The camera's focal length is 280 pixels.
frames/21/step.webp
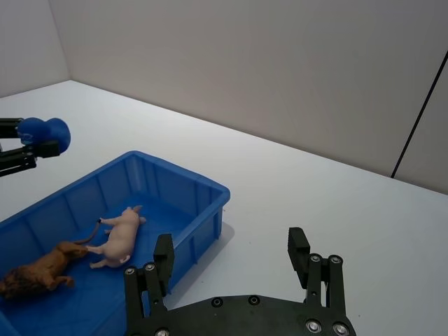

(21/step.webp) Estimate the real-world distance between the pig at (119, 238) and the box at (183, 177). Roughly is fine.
4 inches or so.
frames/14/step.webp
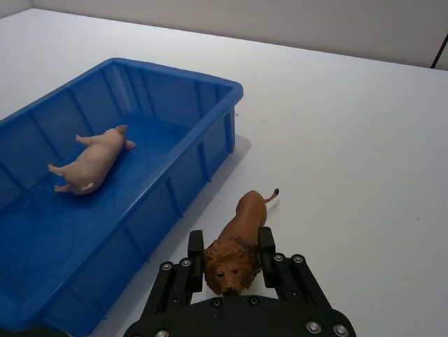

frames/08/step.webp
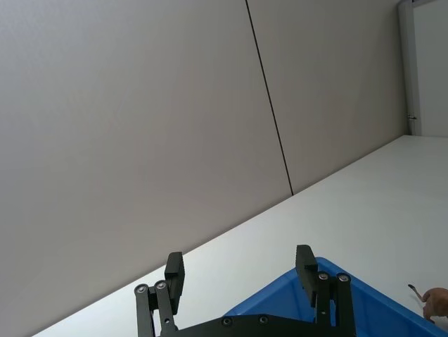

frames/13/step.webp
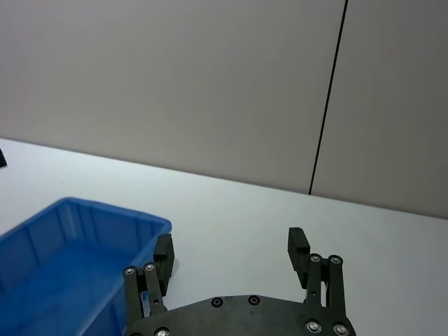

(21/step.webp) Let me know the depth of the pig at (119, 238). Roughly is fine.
The camera is 13 inches from the pig at (119, 238).
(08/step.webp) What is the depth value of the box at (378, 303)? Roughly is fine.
10 inches or so.
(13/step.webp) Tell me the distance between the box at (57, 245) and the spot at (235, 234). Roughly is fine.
Around 10 inches.
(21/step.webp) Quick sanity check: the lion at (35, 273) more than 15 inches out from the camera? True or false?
false
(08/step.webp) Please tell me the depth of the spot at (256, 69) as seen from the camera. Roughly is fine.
It's 22 inches away.
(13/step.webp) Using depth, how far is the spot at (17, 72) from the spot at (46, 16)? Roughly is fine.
Looks like 7 inches.
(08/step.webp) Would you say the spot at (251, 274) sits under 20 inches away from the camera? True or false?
true
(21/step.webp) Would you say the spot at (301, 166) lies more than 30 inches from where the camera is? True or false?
false
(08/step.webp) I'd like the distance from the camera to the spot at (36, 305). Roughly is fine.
18 inches.
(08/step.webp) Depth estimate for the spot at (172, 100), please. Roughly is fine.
20 inches from the camera.
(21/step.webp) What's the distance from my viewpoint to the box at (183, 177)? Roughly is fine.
The camera is 14 inches from the box at (183, 177).
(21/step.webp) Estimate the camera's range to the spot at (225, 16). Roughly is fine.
Approximately 20 inches.
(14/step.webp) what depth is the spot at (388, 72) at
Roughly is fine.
Looks like 16 inches.
